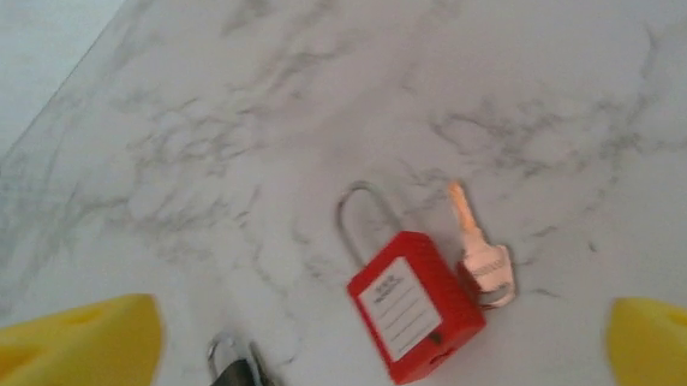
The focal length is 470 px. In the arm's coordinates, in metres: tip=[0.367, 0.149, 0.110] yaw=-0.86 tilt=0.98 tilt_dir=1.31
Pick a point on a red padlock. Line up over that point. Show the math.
Red padlock: at (416, 308)
Where the gripper would land: (564, 312)
Error right in the picture ≈ -0.048 m
Error up in the picture ≈ 0.001 m
Picture right, in the arm's axes = (cos(yaw), sin(yaw)) = (cos(-0.86), sin(-0.86)) = (0.652, -0.758)
Picture up, in the arm's axes = (-sin(yaw), cos(yaw)) = (0.758, 0.652)
Move = error right · picture right + error up · picture up = -0.048 · (0.652, -0.758) + 0.001 · (0.758, 0.652) = (-0.031, 0.037) m
Goal = tip + move = (0.367, 0.149) + (-0.031, 0.037) = (0.336, 0.186) m
Length of the move = √((-0.031)² + 0.037²) = 0.048 m
Lined up already (within 0.02 m)? 0.048 ≥ 0.02, so no
